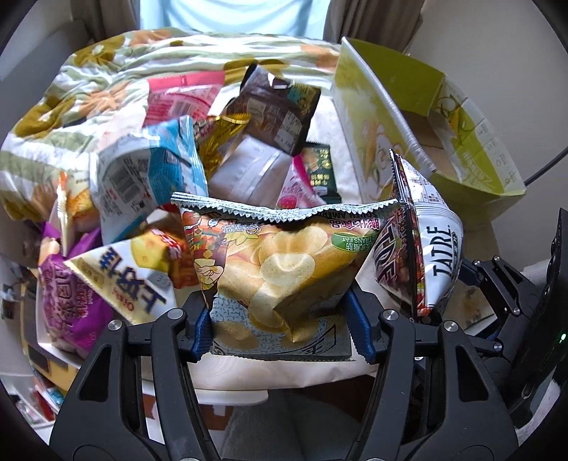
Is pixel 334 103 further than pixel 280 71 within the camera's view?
No

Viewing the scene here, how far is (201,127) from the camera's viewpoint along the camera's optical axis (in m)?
0.209

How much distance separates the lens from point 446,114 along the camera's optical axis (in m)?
0.324

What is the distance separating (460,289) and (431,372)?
0.271m

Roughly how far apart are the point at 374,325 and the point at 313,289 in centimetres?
2.9

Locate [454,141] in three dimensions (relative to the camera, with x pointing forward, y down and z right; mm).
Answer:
(315, -148, 333)

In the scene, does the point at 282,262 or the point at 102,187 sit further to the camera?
the point at 102,187

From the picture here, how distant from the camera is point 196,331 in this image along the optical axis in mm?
71

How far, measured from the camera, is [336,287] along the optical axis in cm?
9.0

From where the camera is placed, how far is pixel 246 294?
0.267 ft

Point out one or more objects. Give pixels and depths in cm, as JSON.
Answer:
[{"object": "chip bag", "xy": [280, 262], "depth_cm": 8.5}]

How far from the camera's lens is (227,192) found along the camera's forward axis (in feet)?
0.711

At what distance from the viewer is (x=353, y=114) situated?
0.895 ft

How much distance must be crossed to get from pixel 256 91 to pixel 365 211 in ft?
0.753

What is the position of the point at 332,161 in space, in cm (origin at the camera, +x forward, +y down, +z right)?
(29.2, -7.7, 6.6)

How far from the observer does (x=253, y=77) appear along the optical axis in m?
0.258

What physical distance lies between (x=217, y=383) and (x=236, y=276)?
15.5 centimetres

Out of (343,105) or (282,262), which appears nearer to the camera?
(282,262)
